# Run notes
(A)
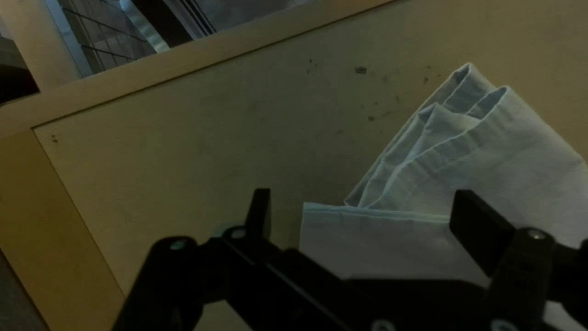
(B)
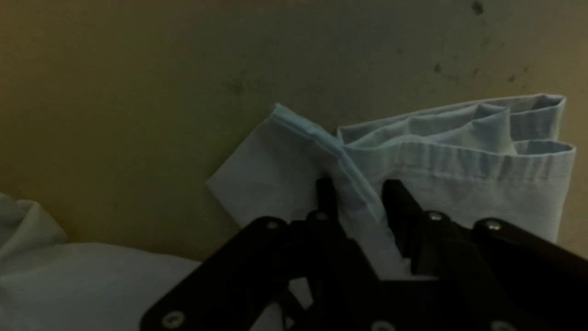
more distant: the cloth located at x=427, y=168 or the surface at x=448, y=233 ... cloth located at x=427, y=168
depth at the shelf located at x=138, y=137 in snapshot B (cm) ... 16.1
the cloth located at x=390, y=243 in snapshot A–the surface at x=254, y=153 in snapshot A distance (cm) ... 9.7
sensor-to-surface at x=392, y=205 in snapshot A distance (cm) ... 20.1
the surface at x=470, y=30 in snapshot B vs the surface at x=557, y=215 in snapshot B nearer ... surface at x=470, y=30 in snapshot B
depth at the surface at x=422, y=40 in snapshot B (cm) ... 16.1
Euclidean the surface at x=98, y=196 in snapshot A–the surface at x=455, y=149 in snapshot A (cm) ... 21.1
